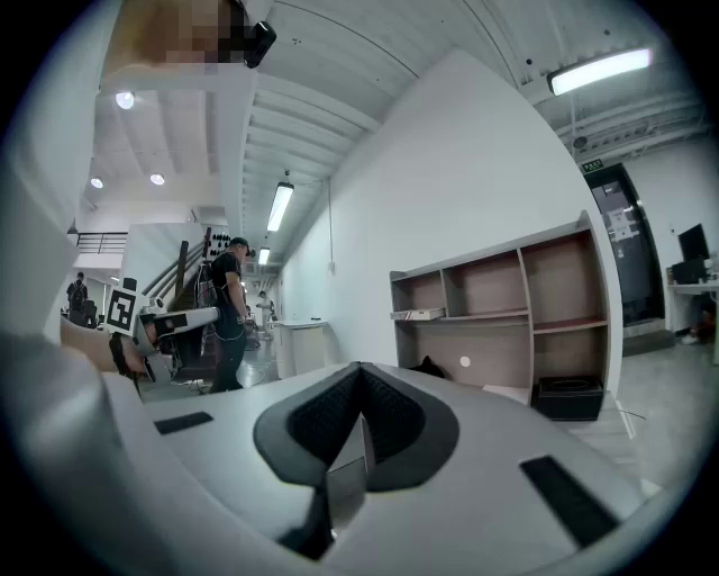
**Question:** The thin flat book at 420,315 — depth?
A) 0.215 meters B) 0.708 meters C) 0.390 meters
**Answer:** B) 0.708 meters

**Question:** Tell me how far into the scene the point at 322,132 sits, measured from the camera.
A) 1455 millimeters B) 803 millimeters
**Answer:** A) 1455 millimeters

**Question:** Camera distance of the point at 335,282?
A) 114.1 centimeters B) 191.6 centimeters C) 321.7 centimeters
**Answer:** B) 191.6 centimeters

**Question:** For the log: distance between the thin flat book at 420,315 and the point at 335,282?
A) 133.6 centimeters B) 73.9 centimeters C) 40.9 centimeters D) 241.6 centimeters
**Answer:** A) 133.6 centimeters

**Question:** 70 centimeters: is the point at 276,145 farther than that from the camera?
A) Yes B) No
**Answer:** A) Yes

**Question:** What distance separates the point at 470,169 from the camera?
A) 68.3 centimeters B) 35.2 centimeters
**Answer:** A) 68.3 centimeters

